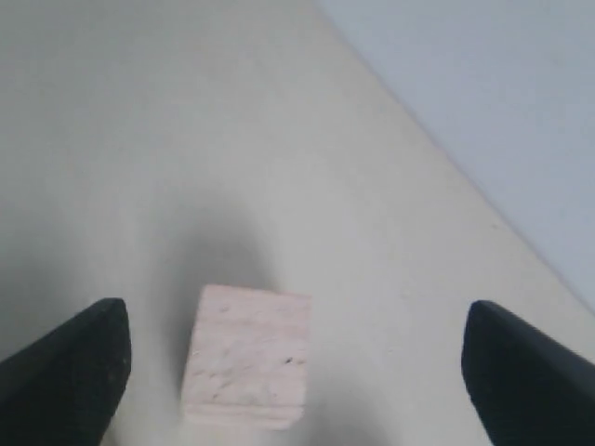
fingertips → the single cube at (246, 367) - 12.2 centimeters.
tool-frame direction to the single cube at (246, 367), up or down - Down.
